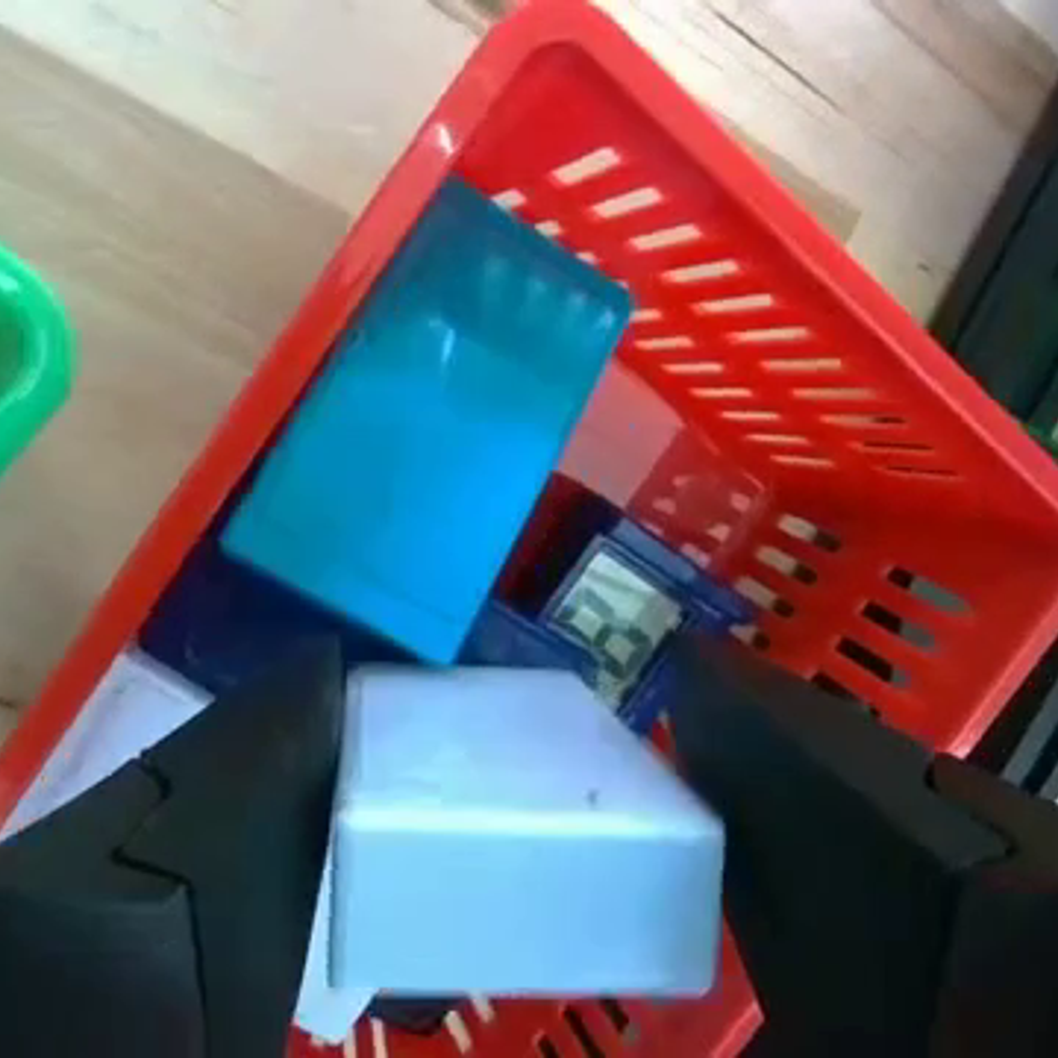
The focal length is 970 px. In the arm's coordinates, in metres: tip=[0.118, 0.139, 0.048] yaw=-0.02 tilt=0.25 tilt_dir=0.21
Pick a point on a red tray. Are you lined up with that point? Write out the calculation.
Red tray: pixel (883, 442)
Where the gripper would land: (532, 687)
Gap right in the image ~ 0.066 m
Gap up in the image ~ 0.018 m
Image right, in the arm's axes = (cos(yaw), sin(yaw)) = (cos(-0.02), sin(-0.02)) = (1.000, -0.020)
Image up, in the arm's axes = (-sin(yaw), cos(yaw)) = (0.020, 1.000)
Move = gap right * image right + gap up * image up = 0.066 * (1.000, -0.020) + 0.018 * (0.020, 1.000) = (0.066, 0.017) m
Target = tip + move = (0.118, 0.139) + (0.066, 0.017) = (0.184, 0.156) m
Distance to move = sqrt(0.066**2 + 0.017**2) = 0.068 m
Lined up (within 0.02 m)? 0.068 >= 0.02, so no
